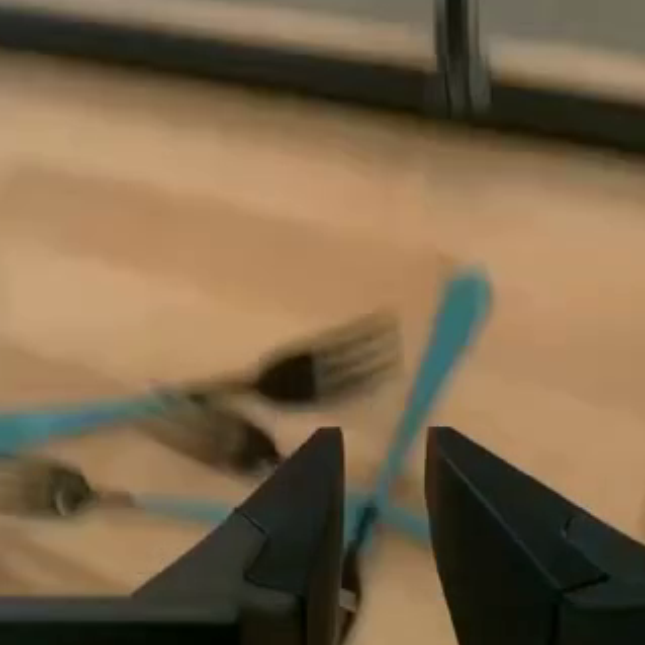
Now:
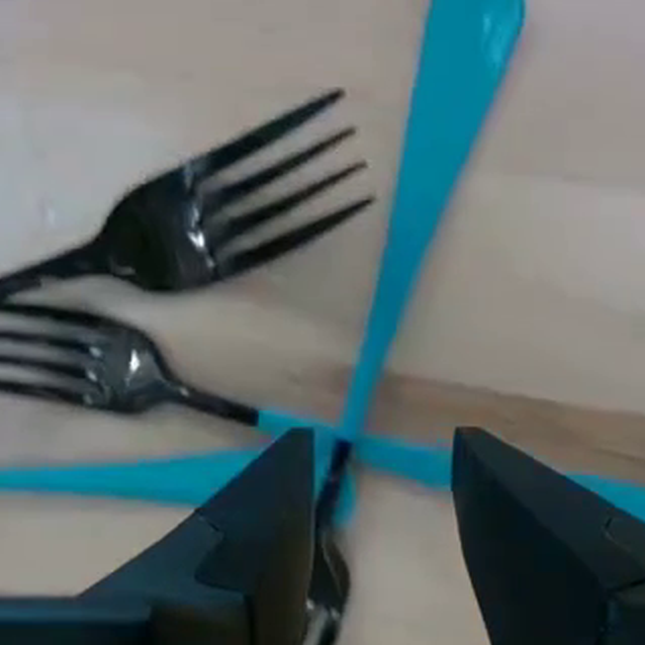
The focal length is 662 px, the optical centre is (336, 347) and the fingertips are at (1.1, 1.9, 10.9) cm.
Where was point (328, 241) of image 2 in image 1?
[377, 392]
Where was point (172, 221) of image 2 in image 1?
[296, 365]
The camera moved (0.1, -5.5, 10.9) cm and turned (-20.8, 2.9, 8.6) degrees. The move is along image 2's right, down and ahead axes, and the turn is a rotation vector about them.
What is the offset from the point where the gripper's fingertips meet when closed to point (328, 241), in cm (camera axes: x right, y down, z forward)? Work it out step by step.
Match in image 1: (377, 392)
Lens distortion: small
Without the rotation = (377, 392) rotated by (20.8, -2.9, -8.6) degrees = (332, 142)
Parallax in y = 142 - 241 = -99 px
Pixels from centre = 142 - 347 = -205 px
Depth = (focal length * move down - pixels from centre * move ahead) / parallax = (662 * (-5.5) - (-205) * 10.9) / (-99) = (-3641 - (-2234.5)) / (-99) = -1406.5 / (-99) = 14.2 cm
Right of the camera = (x - centre x) * depth / focal length = (328 - 336) * 14.2 / 662 = -0.2 cm
Down from the camera = (y - centre y) * depth / focal length = (241 - 347) * 14.2 / 662 = -2.3 cm
From the fingertips = (right, down, depth) - fingertips = (-0.2, -2.3, 14.2) - (1.1, 1.9, 10.9) = (-1.3, -4.2, 3.3) cm
Between the fingers? no
